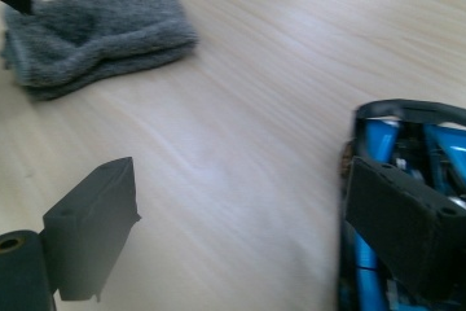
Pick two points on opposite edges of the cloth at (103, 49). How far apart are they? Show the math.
Physical span ~ 14.3 cm
Endpoints: (3, 49), (192, 49)
Span in the image = 192 - 3 = 189 px
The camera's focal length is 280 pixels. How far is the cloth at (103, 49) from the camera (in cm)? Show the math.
Depth = focal length * physical span / span in the image = 280 * 14.3 / 189 = 21.2 cm
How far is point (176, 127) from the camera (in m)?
0.20
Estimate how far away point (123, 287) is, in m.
0.15
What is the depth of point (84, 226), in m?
0.07
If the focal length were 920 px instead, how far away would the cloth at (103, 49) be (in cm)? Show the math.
Depth = focal length * physical span / span in the image = 920 * 14.3 / 189 = 69.6 cm
